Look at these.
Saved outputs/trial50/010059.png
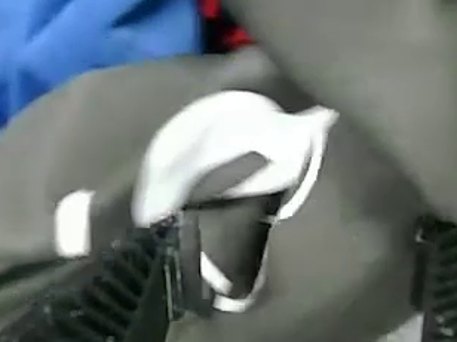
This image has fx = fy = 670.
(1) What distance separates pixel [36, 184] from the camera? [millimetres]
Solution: 146 mm
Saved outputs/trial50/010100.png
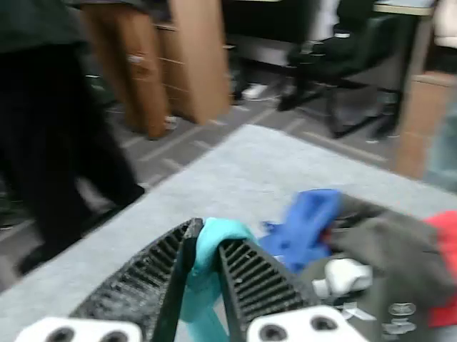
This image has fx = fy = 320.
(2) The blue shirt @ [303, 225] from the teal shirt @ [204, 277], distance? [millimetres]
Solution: 262 mm
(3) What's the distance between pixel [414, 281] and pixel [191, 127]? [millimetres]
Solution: 2015 mm
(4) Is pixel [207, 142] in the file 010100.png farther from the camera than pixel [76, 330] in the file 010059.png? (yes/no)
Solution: Yes
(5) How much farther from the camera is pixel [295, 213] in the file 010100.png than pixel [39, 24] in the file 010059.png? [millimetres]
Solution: 237 mm
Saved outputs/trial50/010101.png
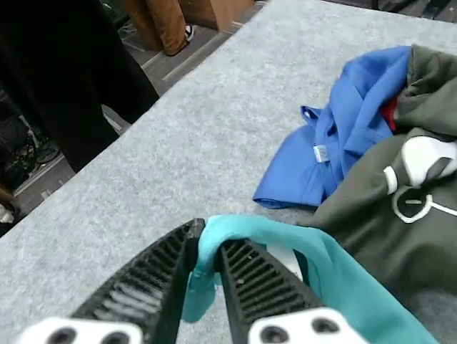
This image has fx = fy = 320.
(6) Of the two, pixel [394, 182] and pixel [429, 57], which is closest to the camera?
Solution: Pixel [394, 182]
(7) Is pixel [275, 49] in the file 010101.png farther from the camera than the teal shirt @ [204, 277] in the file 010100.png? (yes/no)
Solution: Yes
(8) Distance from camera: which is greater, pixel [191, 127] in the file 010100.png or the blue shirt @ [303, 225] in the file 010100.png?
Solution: Pixel [191, 127] in the file 010100.png
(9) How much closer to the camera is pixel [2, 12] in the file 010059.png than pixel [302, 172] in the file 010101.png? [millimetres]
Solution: 133 mm
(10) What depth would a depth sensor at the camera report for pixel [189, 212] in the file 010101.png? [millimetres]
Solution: 335 mm
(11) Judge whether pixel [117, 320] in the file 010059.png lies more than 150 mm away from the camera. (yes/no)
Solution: No
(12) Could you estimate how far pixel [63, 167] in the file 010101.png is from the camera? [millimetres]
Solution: 1680 mm
